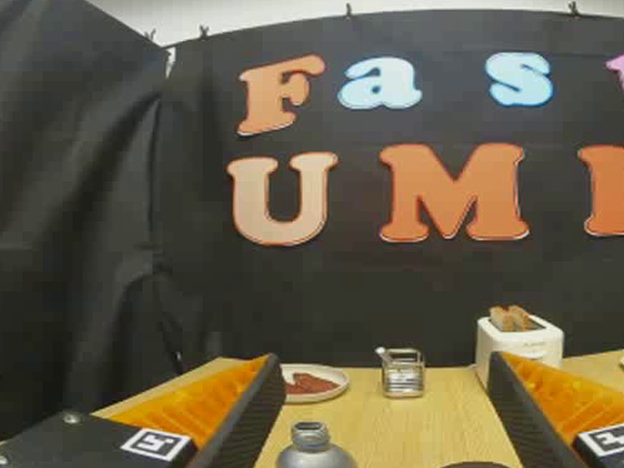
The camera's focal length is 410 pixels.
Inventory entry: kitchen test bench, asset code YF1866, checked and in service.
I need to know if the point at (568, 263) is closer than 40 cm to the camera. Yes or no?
no

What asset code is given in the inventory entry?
The asset code is YF1866.

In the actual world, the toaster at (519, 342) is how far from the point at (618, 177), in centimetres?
around 53.9 cm

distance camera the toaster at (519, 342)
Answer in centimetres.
around 59.2 cm

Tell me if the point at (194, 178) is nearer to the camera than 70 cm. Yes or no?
no

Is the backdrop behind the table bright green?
No, the backdrop is black.

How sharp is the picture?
Slightly soft and low-resolution.

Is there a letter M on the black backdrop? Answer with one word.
Yes

